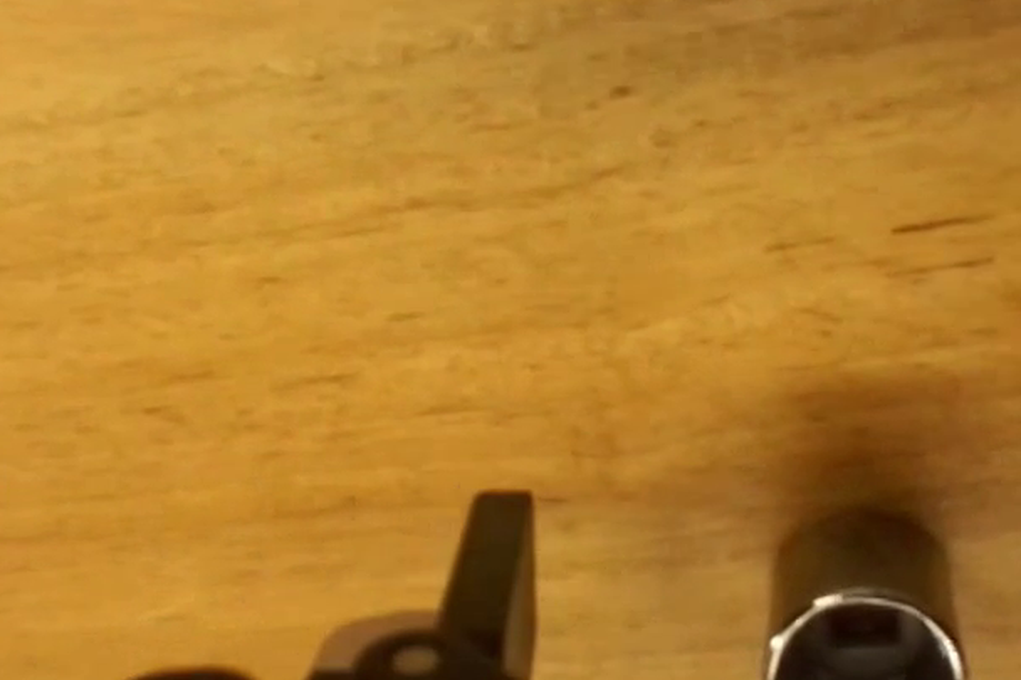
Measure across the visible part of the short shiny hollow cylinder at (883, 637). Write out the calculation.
Real size ≈ 2.4 cm
Edges: (771, 637), (956, 637)
Size in pixels = 956 - 771 = 185 px
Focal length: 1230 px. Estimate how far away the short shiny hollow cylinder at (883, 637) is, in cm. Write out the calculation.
Distance from the camera = focal length × real size / size in pixels = 1230 × 2.4 / 185 = 16.0 cm
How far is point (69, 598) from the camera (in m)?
0.213
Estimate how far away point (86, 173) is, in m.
0.187
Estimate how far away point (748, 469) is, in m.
0.188
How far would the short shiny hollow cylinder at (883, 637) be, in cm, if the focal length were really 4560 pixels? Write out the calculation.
Distance from the camera = focal length × real size / size in pixels = 4560 × 2.4 / 185 = 59.2 cm
